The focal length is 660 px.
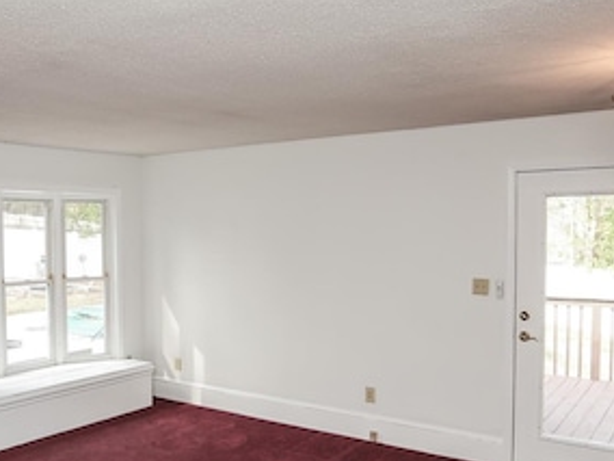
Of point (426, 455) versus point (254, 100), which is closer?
point (254, 100)

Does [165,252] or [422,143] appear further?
[165,252]

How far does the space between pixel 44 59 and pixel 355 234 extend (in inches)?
119

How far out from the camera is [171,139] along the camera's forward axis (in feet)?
16.6

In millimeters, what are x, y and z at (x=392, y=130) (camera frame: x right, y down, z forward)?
(581, -707, 4954)

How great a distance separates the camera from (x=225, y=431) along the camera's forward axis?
5183 mm

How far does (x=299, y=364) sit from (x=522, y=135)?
2384 mm

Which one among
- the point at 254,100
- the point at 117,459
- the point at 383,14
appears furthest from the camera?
the point at 117,459

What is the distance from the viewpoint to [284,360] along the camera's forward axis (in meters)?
5.49

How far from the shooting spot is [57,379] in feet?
16.5

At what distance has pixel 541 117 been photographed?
4505mm

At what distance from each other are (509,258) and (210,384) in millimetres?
2798

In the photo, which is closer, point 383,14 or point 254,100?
point 383,14

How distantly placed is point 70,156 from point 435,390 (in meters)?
3.50

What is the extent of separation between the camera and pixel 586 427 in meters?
4.45

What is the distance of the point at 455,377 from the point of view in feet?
15.7

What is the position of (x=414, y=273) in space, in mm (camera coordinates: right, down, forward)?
(740, 320, 4930)

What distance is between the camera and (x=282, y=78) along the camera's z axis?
313 centimetres

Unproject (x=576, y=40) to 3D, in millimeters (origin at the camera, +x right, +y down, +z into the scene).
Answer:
(976, -701, 2679)

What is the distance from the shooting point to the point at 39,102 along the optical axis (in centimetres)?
345

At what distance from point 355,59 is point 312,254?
8.77 ft

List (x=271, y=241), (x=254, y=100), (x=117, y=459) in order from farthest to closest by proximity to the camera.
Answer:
(x=271, y=241), (x=117, y=459), (x=254, y=100)

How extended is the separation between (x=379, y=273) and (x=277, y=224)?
97cm
